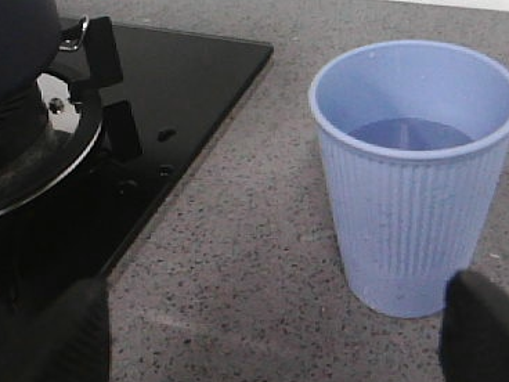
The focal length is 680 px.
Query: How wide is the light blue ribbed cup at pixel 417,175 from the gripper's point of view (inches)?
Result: 2.9
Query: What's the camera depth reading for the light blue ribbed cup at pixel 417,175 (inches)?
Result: 9.6
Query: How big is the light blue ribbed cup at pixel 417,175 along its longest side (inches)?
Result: 4.7
